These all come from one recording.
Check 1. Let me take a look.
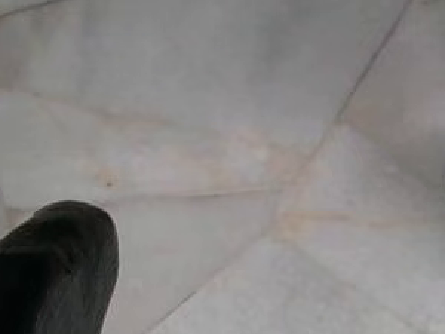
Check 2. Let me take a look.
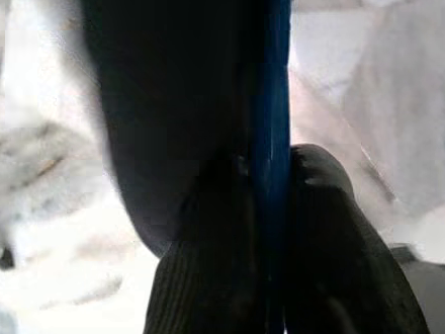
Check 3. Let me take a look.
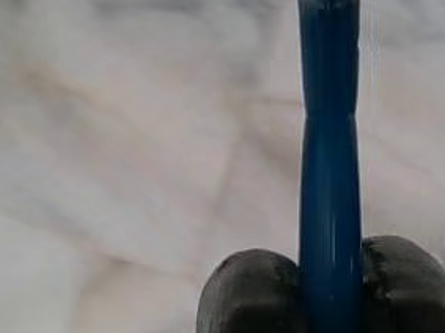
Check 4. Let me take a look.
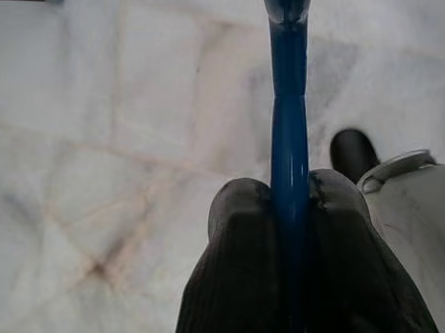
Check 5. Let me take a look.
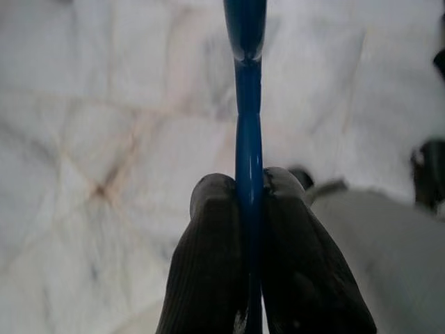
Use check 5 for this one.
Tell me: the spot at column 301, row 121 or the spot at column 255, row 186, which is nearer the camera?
Pretty sure it's the spot at column 255, row 186.

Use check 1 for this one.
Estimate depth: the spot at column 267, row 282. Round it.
It's roughly 0.66 m from the lens.

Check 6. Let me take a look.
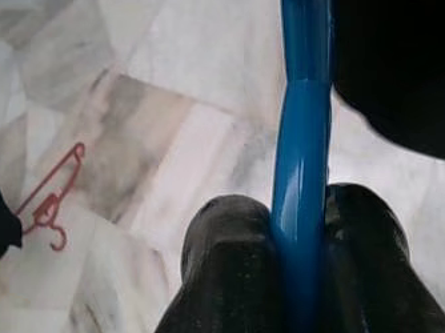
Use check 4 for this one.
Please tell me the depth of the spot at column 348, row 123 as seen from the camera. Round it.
It's 0.60 m away.

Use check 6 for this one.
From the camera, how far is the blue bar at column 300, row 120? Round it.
Close to 0.09 m.

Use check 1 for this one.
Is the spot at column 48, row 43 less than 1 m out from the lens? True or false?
True.

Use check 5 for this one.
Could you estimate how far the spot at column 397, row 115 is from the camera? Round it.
0.59 m, roughly.

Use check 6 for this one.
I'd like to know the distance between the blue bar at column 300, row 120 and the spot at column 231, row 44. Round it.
Roughly 0.95 m in a straight line.

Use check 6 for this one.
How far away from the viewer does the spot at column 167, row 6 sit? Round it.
Its depth is about 1.13 m.

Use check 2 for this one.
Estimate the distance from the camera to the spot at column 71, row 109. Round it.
0.68 m, roughly.

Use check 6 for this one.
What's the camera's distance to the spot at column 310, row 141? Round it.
I'd say 0.09 m.

